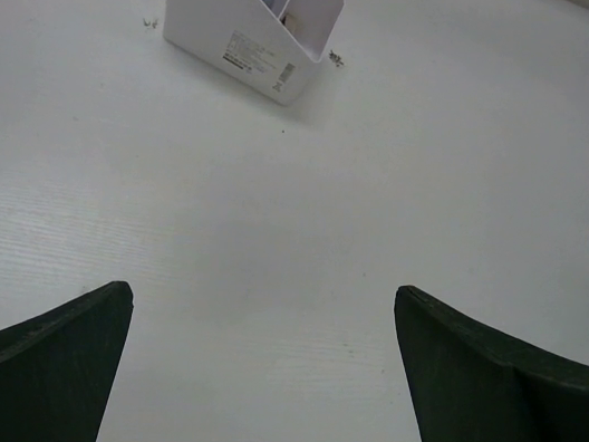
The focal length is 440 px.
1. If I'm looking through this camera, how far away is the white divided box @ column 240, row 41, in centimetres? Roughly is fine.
roughly 39 cm
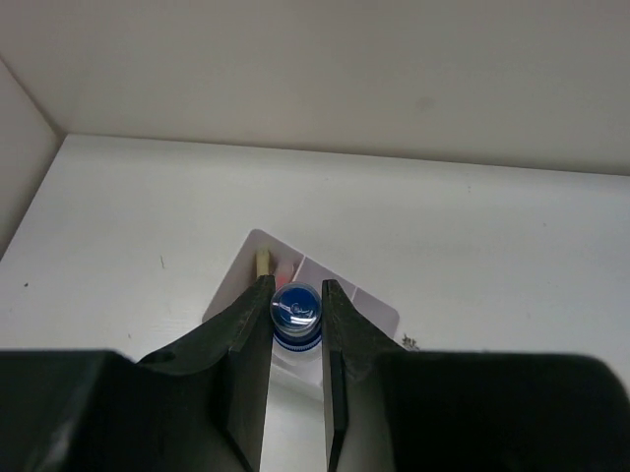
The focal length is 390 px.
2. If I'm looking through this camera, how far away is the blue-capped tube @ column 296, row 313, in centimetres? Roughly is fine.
roughly 13 cm
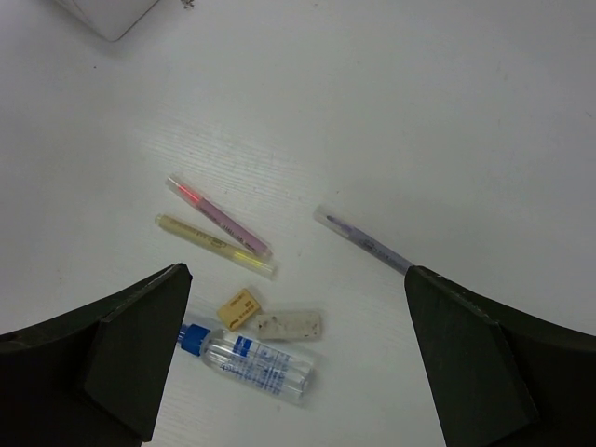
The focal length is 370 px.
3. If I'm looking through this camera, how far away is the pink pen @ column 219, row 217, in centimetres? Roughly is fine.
roughly 33 cm
